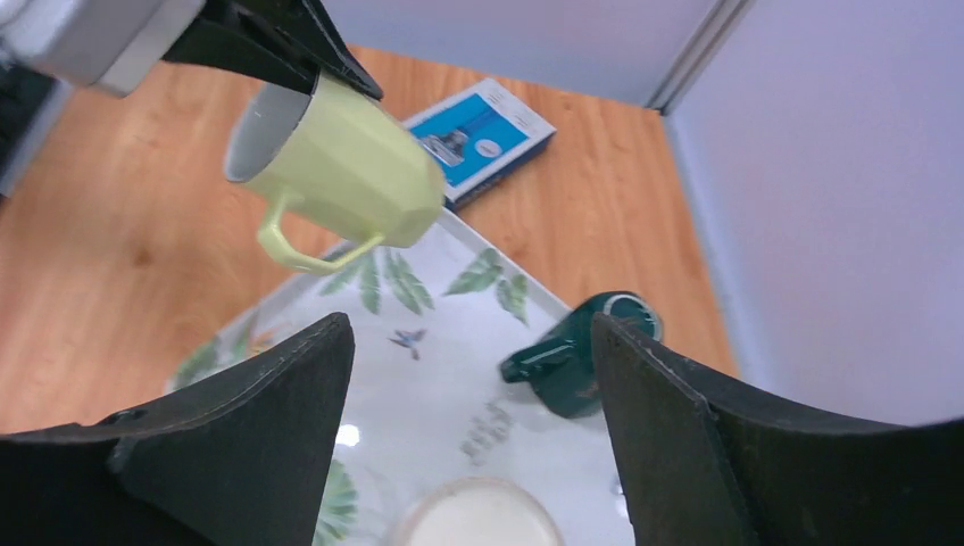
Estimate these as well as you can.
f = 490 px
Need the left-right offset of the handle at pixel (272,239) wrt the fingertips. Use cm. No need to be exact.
9 centimeters left to line up with the handle at pixel (272,239).
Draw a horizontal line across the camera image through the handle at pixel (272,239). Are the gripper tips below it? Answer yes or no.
Yes.
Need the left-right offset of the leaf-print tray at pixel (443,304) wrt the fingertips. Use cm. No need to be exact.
3 centimeters left to line up with the leaf-print tray at pixel (443,304).
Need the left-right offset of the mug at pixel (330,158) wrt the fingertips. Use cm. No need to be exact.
7 centimeters left to line up with the mug at pixel (330,158).
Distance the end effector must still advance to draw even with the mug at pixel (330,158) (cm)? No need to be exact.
Approx. 12 centimeters.
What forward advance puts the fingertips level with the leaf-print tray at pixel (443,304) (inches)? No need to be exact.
7 inches forward.
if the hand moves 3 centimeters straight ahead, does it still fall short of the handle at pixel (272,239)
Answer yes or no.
yes
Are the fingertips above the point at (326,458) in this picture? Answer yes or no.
Yes.
